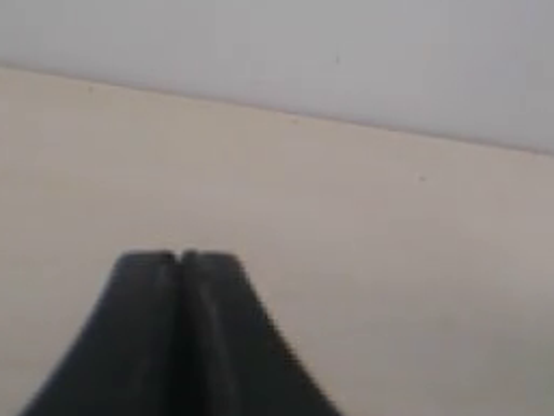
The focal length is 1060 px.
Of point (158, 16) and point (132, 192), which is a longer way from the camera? I'd go with point (158, 16).
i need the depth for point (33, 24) Its depth is about 26.4 in.
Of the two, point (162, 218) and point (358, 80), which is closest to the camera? Looks like point (162, 218).
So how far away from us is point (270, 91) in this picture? 28.5 in from the camera.
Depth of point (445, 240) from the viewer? Maybe 24.9 in.
